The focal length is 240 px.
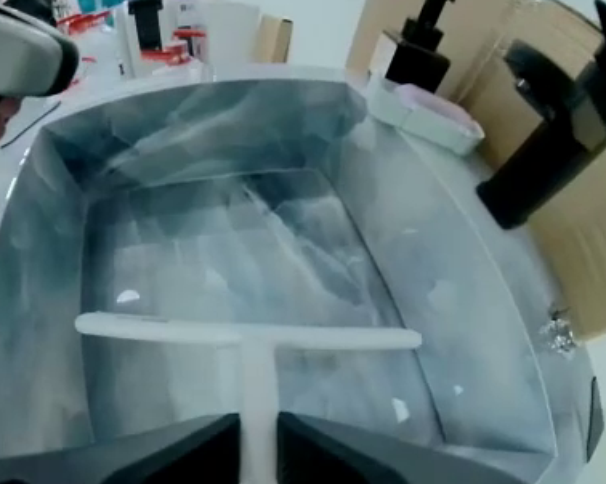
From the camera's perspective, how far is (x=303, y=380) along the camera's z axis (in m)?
0.202

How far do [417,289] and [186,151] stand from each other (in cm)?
30.1

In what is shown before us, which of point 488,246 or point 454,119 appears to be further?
point 454,119

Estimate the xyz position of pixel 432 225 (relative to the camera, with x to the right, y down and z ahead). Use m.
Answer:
(0.117, -0.019, 0.216)

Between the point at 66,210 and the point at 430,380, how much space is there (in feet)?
1.427

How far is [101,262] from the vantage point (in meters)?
0.211

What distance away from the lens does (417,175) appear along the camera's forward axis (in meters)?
0.222

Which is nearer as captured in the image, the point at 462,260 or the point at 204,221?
the point at 462,260

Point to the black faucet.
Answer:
(563, 112)

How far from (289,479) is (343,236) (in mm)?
274

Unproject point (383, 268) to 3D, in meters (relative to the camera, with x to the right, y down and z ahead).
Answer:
(0.097, 0.029, 0.286)

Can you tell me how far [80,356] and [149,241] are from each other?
0.143 m

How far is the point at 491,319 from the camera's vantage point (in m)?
0.165

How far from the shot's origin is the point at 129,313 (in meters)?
0.191

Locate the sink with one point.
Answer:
[29, 257]

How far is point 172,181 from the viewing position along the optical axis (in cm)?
29.5

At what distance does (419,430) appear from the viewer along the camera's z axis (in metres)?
0.200

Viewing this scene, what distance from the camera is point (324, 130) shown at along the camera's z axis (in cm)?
33.1

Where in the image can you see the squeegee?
(249, 332)

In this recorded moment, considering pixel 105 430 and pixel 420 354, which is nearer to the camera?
pixel 105 430
